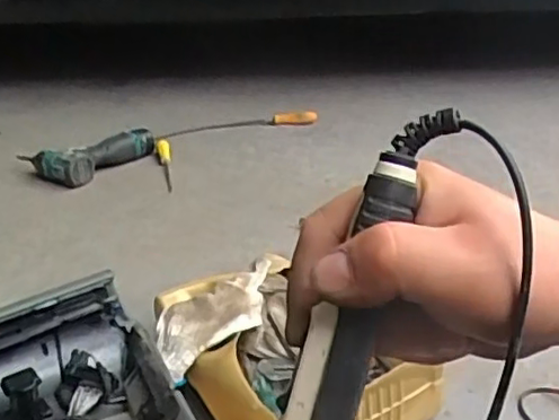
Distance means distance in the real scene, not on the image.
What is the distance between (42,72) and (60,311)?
4.734 ft

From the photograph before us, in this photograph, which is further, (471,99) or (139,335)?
(471,99)

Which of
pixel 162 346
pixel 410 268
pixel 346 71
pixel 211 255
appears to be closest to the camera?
pixel 410 268

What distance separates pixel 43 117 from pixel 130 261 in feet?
2.508

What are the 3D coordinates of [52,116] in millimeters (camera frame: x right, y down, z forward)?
(-529, -217, 1656)

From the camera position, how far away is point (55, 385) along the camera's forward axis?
0.485 metres

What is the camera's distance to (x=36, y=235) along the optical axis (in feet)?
3.627

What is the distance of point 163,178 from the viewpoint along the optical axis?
4.124ft

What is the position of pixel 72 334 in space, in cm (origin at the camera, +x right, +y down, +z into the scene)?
(-14.4, 8.7, 49.6)

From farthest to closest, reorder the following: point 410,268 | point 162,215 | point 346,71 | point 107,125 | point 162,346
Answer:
point 346,71 > point 107,125 > point 162,215 > point 162,346 > point 410,268

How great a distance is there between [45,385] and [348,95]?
128.9 cm

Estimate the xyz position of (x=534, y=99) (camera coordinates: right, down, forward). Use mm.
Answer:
(607, -261, 1646)

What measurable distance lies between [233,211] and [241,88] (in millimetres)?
703

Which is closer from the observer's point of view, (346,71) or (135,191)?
(135,191)

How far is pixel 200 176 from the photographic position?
126.8 centimetres

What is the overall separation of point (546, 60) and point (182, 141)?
98.2 cm

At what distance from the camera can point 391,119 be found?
151.7 centimetres

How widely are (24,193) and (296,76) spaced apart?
0.824 metres

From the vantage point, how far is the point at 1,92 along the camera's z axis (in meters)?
1.735

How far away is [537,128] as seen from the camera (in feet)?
4.869

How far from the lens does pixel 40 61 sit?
1779 mm

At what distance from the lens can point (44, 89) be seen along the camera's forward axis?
1.781 m

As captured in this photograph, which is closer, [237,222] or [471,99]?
[237,222]
